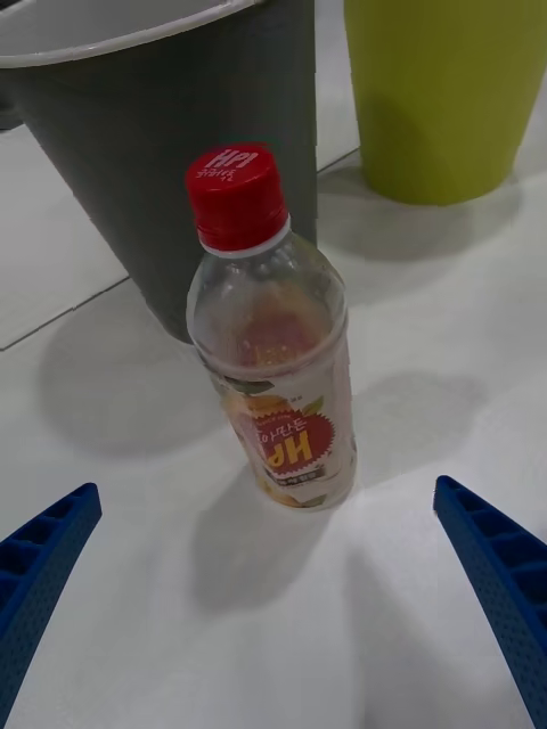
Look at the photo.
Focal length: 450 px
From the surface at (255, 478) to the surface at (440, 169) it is 33.6 cm.
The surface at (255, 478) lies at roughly 30.3 cm from the camera.
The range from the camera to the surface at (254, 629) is 24.9 cm.
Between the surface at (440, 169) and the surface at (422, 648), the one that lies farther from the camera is the surface at (440, 169).
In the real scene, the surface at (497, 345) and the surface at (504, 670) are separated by 21.1 cm, point to point.
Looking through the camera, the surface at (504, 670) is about 21.9 cm away.
